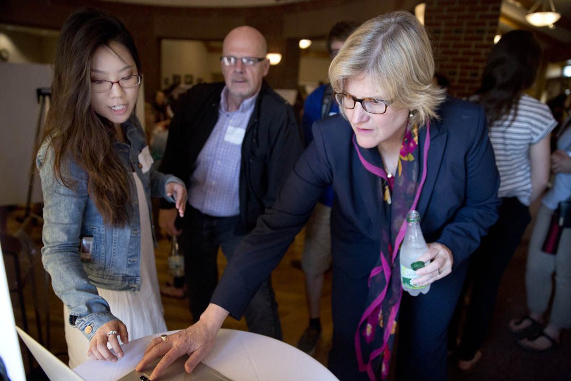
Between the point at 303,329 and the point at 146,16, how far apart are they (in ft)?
29.1

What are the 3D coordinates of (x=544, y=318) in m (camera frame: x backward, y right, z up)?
(-3.04, 1.95, -0.96)

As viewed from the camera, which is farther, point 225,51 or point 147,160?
point 225,51

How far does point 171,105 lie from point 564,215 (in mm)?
3475

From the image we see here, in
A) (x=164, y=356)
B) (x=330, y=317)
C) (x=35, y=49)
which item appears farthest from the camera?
(x=35, y=49)

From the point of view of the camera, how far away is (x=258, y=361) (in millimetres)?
1092

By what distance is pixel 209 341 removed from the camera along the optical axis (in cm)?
108

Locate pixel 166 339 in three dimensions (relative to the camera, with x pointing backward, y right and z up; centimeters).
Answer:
(-102, -30, -38)

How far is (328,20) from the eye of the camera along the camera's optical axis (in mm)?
8023

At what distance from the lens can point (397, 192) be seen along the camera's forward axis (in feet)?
4.17

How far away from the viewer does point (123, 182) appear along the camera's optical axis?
125 centimetres

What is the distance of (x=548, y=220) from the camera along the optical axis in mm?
2459

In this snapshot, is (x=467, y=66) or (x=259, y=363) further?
(x=467, y=66)

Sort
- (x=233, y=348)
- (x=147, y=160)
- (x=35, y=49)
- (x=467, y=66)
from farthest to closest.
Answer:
1. (x=35, y=49)
2. (x=467, y=66)
3. (x=147, y=160)
4. (x=233, y=348)

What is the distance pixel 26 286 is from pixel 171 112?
1954 mm

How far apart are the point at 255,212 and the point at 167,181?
24.0 inches

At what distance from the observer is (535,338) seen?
2.62 metres

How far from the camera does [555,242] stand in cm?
241

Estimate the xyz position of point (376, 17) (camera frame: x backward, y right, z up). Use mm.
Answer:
(-1181, 265, 504)

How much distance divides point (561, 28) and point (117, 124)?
41.2 feet

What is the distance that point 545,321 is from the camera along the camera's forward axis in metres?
2.99

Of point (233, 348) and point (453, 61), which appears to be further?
point (453, 61)

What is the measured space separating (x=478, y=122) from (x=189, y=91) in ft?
5.25
